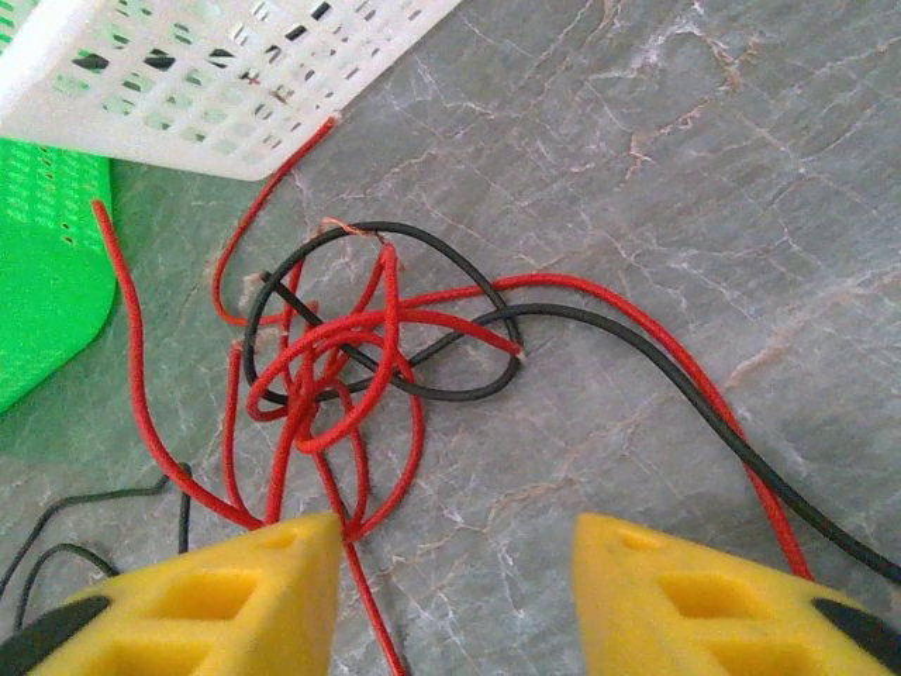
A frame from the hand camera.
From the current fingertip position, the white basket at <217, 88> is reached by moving 78 mm to the left, 67 mm up and 126 mm forward.
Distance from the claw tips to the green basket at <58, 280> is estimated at 256 mm.
